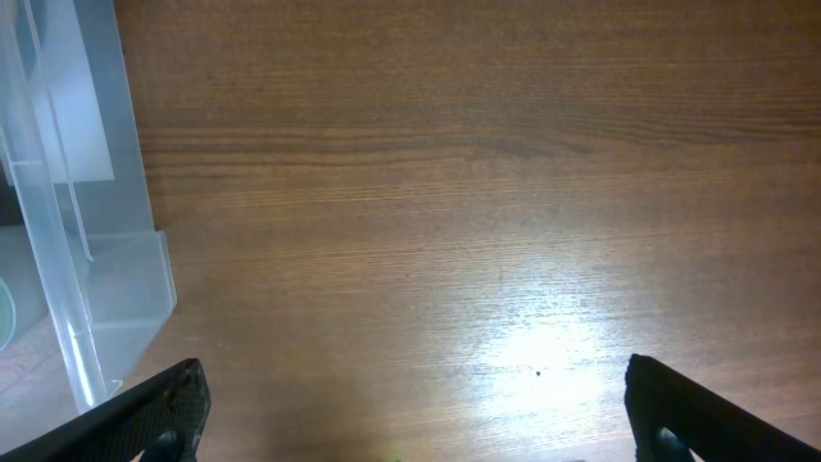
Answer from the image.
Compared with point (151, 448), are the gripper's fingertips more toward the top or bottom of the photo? top
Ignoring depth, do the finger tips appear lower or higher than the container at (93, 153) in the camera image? lower
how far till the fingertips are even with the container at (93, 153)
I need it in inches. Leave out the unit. 8.5
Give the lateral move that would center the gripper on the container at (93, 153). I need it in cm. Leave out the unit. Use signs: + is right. -22.4
